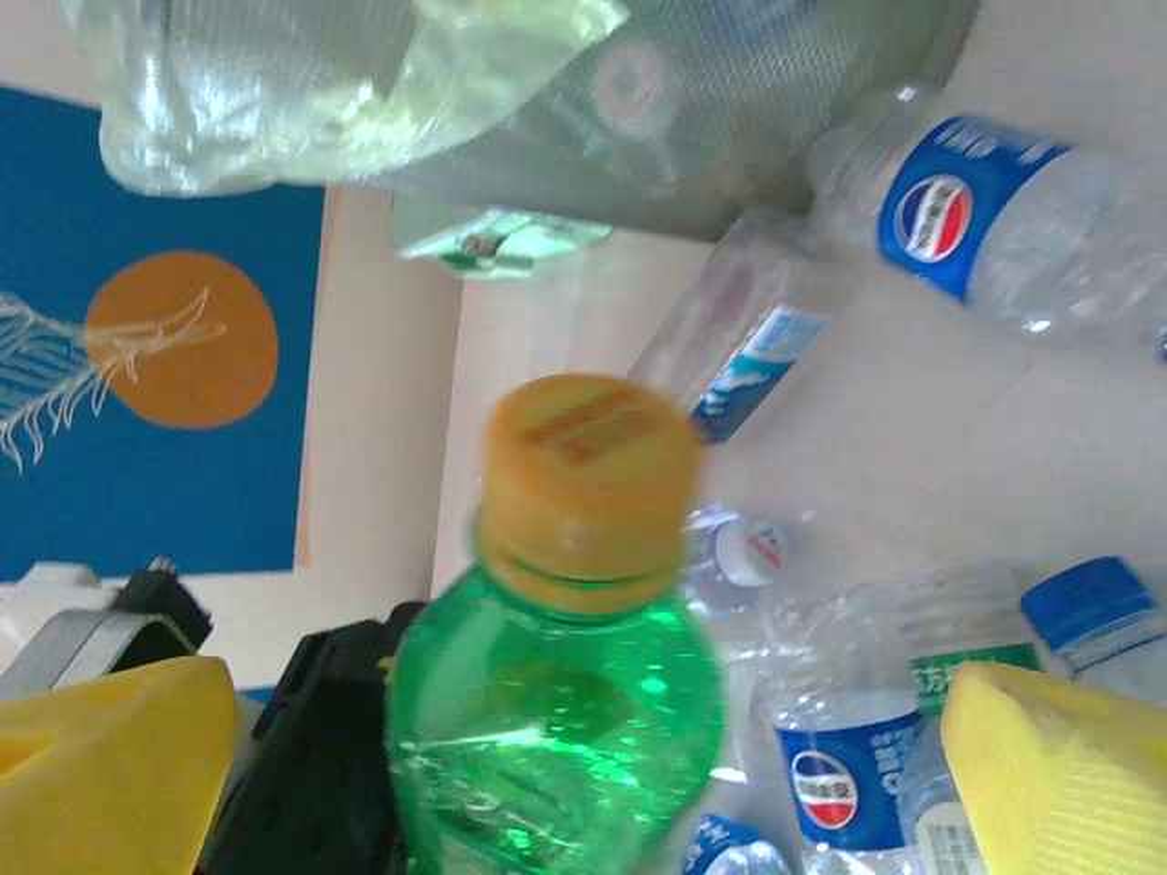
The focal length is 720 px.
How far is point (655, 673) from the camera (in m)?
0.107
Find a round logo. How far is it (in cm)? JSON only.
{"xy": [825, 784], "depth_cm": 25.7}
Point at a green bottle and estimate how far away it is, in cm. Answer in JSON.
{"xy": [557, 728], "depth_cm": 10.9}
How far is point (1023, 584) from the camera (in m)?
0.258
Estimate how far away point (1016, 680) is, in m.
0.083
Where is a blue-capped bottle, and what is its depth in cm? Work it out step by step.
Position in the image: (836, 688)
Edge pixels: (780, 748), (920, 724)
Size in the image = sqrt((920 - 780)^2 + (748 - 724)^2) = 142 px
Actual size: about 5.2 cm
Depth = focal length * actual size / size in the image = 720 * 5.2 / 142 = 26.4 cm
